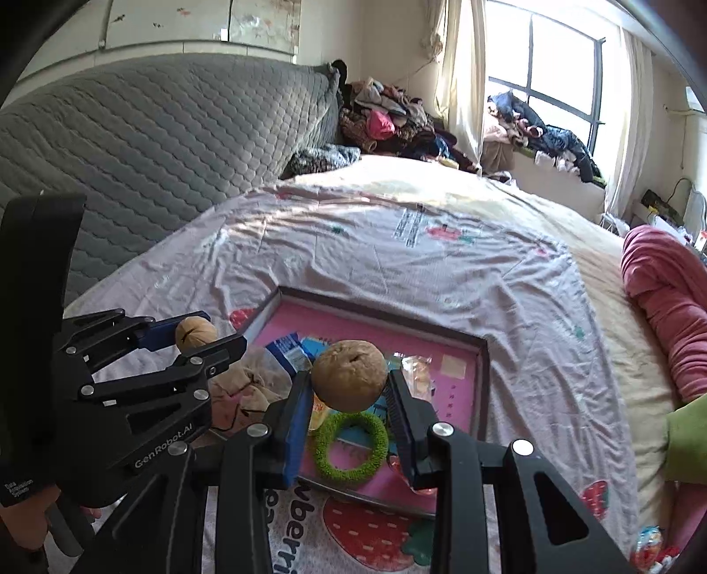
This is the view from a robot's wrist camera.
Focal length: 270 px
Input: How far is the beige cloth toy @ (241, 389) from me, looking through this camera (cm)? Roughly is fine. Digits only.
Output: 24
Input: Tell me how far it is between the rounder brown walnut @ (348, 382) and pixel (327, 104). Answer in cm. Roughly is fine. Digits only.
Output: 155
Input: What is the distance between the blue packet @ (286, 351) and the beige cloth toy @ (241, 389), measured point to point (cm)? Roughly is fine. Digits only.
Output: 8
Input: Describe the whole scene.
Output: Black gripper jaws hold a round brown object over a bed, above a pink tray with a dark rim that holds packets, a fuzzy green ring and other small things. Another black gripper reaches in from the left, holding a second brown object. Behind the bed there are piles of clothes and a bright window with pale curtains.
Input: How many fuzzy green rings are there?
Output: There is one fuzzy green ring.
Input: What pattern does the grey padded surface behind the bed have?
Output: It has a quilted pattern of stitched lines.
